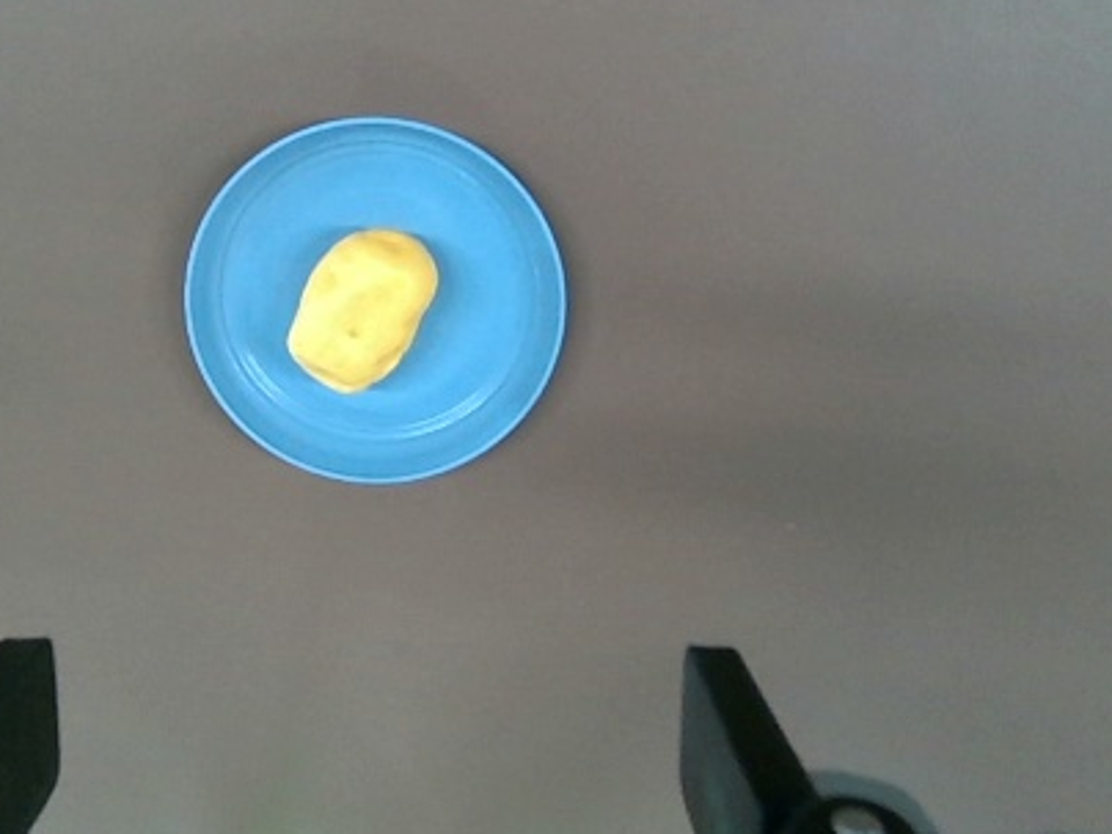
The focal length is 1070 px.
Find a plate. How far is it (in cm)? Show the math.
Pixel: (342, 177)
Opposite edges: (185, 300), (565, 300)
Size in the image = 565 - 185 = 380 px
Real size ≈ 20.1 cm
Depth = focal length · real size / size in the image = 1070 · 20.1 / 380 = 56.6 cm
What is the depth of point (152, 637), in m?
0.636
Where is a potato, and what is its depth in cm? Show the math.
Pixel: (372, 287)
Opposite edges: (323, 383), (399, 231)
Size in the image = √((399 - 323)² + (383 - 231)²) = 170 px
Real size ≈ 8.7 cm
Depth = focal length · real size / size in the image = 1070 · 8.7 / 170 = 54.8 cm
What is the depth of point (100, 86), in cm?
55.4
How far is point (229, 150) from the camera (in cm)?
56.2
